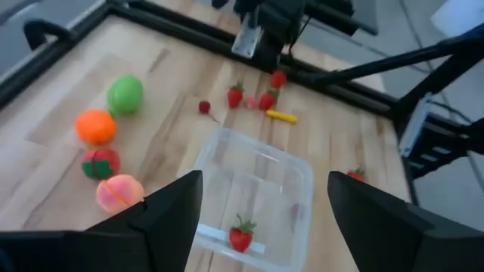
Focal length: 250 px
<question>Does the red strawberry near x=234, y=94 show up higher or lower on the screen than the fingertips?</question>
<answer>higher</answer>
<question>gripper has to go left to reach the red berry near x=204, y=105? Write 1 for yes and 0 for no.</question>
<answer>1</answer>
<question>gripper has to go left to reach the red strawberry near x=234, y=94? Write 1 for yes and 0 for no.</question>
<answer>1</answer>
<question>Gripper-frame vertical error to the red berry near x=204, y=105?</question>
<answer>down by 1.7 in</answer>
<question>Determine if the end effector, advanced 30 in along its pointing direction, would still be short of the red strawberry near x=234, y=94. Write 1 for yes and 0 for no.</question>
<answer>0</answer>
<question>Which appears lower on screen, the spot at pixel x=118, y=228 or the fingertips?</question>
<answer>the spot at pixel x=118, y=228</answer>
